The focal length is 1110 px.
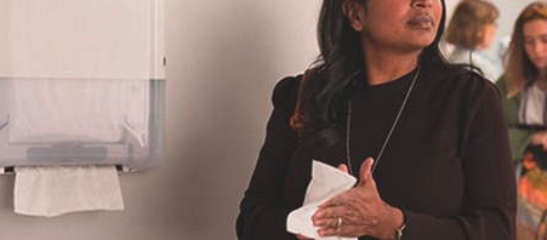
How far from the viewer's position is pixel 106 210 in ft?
6.74

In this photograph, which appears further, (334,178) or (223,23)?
(223,23)

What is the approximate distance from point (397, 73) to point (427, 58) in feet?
0.21

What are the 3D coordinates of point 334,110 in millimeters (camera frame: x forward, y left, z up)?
(1796, -98, 15)

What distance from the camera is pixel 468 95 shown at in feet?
5.67

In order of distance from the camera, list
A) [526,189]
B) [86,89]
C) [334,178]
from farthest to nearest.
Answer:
[526,189]
[86,89]
[334,178]

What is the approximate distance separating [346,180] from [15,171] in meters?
0.64

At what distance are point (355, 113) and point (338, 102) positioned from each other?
0.11ft

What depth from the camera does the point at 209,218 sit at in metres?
2.15

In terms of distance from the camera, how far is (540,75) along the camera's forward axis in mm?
3926

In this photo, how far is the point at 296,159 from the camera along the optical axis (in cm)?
180

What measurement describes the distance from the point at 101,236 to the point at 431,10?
0.76 meters

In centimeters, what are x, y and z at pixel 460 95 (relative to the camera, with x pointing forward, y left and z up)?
(174, -29, 4)

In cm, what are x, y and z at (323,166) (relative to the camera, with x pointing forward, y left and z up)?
(166, -7, -7)

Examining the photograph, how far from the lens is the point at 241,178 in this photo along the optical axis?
86.1 inches

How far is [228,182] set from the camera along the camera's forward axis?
217 cm

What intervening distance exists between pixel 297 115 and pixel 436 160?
0.86ft

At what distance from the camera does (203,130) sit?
214 centimetres

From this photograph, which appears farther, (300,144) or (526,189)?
(526,189)

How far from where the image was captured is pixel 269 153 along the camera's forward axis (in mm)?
1871

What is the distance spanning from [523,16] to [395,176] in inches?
94.2

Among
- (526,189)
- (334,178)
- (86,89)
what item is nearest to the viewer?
(334,178)

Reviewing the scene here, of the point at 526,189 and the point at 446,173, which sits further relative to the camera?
the point at 526,189
